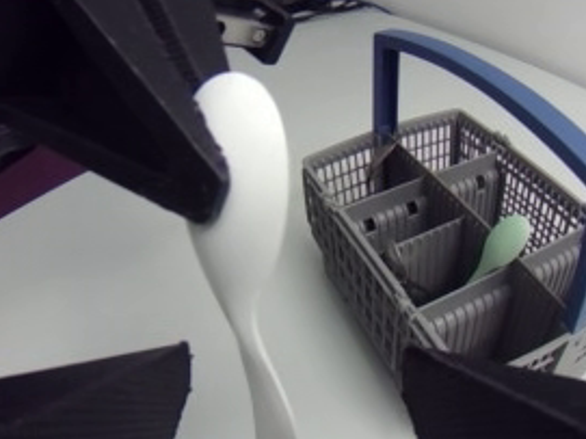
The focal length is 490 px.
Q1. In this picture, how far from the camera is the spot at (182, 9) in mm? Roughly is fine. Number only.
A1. 107

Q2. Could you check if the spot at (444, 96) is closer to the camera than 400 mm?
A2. nope

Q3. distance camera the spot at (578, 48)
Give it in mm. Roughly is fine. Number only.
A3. 618

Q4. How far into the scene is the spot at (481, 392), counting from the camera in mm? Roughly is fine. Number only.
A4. 76

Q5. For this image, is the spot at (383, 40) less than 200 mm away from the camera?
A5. nope

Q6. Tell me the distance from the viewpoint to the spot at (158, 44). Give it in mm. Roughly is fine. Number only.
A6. 96

